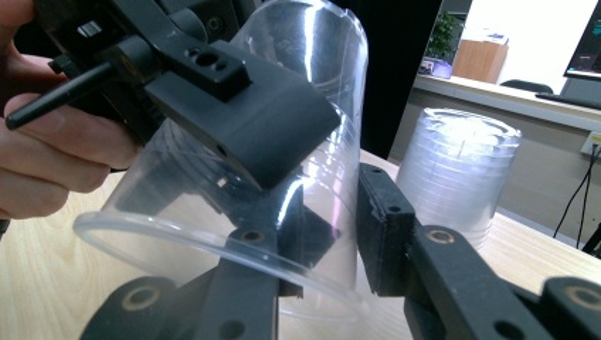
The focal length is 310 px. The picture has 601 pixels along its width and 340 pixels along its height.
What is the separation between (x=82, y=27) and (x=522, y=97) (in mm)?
1577

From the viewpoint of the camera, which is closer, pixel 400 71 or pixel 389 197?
pixel 389 197

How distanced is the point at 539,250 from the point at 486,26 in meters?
1.90

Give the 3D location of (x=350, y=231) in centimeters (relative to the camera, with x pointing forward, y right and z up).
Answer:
(8.2, 1.4, -1.6)

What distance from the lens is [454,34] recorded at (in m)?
1.92

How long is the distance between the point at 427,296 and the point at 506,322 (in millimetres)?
21

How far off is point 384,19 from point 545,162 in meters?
0.87

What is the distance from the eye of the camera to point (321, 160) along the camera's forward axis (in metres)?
0.09

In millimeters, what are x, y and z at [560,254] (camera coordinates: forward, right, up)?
(389, 333, -107)

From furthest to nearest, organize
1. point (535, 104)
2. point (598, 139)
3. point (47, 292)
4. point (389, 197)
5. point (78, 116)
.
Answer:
1. point (535, 104)
2. point (598, 139)
3. point (47, 292)
4. point (78, 116)
5. point (389, 197)

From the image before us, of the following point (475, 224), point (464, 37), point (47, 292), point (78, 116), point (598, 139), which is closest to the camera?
point (78, 116)

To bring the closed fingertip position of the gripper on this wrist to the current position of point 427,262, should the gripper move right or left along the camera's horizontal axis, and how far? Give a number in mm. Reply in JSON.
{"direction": "right", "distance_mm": 18}

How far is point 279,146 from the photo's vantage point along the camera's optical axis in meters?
0.06

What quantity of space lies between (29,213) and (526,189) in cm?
158.1

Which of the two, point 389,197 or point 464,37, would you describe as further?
point 464,37

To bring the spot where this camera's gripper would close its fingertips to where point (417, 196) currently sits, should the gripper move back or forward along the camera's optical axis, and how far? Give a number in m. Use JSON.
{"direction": "forward", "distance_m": 0.052}

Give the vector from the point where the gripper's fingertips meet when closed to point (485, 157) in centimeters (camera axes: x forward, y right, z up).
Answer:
(3.7, 8.2, 1.5)

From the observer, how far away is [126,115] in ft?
0.40

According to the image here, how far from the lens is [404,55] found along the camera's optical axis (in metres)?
1.11

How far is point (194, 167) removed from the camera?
7.9 cm

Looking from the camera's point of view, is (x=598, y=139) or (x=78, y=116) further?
(x=598, y=139)

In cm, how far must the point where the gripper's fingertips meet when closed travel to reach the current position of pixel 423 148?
7.8

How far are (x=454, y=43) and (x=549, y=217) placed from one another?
1214 millimetres

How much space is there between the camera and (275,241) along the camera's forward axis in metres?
0.06

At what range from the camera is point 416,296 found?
0.07 m

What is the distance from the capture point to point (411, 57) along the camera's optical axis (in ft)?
3.68

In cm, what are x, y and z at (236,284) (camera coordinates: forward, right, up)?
(5.5, -1.1, -2.0)
